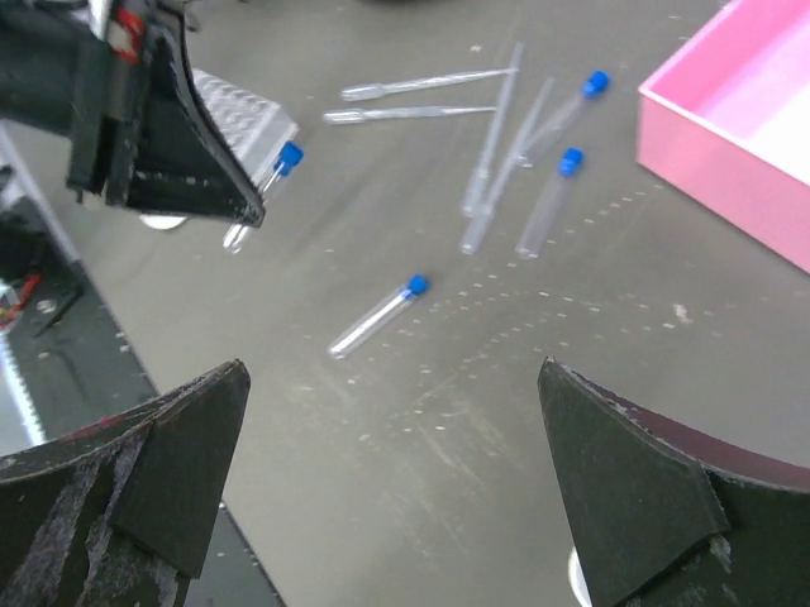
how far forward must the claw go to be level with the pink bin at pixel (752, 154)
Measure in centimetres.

13.3 centimetres

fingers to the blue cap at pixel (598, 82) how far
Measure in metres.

0.308 metres

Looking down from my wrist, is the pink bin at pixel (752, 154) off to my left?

no

